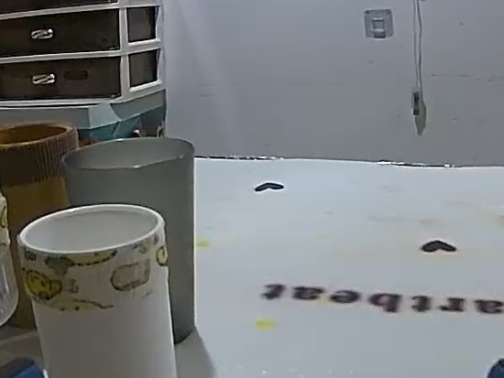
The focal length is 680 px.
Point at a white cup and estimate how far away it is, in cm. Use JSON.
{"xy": [96, 273], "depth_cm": 26.3}
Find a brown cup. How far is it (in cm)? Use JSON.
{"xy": [29, 153], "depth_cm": 38.3}
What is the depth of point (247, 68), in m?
1.408
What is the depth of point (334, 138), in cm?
139.5
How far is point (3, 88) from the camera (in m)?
1.327
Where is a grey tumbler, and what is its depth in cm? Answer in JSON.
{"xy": [152, 174], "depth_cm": 35.1}
